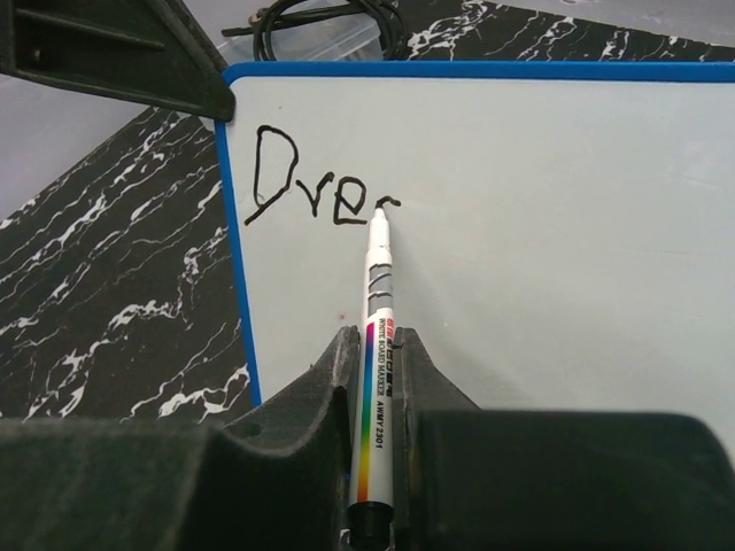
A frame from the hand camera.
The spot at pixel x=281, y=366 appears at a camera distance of 265 millimetres.
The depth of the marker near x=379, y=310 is 155 millimetres.
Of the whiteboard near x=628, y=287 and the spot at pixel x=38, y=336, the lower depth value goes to the whiteboard near x=628, y=287.
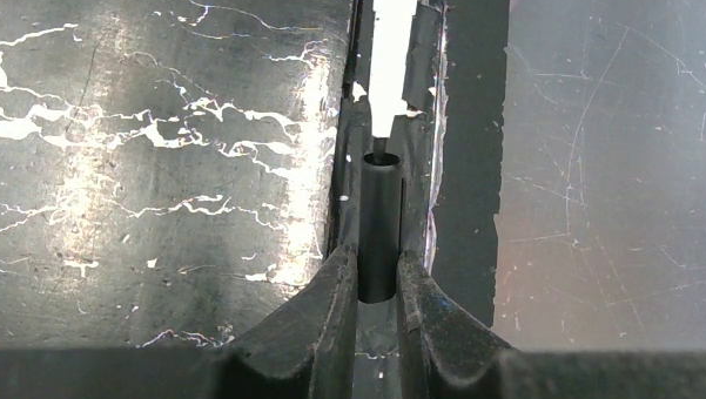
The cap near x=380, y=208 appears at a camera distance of 133 millimetres.
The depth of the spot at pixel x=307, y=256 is 316 millimetres.
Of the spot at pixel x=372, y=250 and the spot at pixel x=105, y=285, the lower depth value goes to the spot at pixel x=372, y=250.
